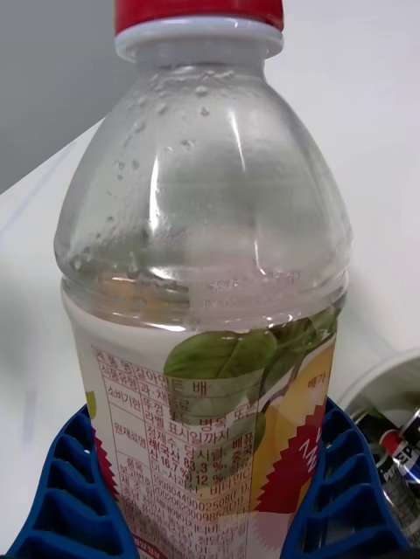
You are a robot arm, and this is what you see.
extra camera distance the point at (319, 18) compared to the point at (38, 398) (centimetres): 21.5
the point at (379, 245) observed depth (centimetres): 49.1
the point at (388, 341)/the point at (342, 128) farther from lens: point at (342, 128)
